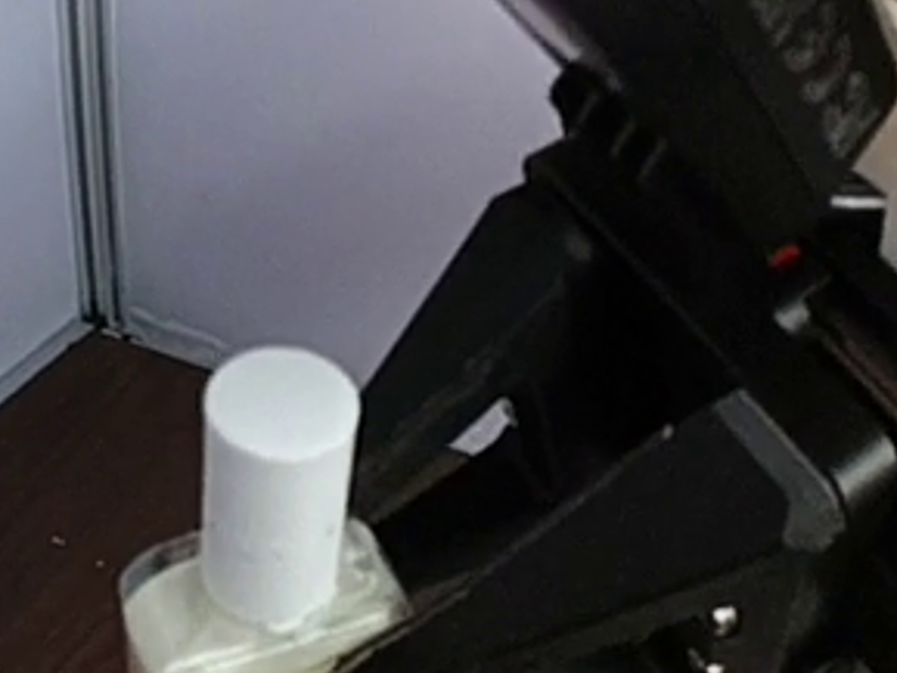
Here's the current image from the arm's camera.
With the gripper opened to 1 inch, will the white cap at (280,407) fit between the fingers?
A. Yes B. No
A
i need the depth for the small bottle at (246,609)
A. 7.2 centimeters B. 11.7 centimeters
B
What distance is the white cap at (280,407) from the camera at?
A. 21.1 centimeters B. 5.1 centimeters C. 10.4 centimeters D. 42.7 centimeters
C
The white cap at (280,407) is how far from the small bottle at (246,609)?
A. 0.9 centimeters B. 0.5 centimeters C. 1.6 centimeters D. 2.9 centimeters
D
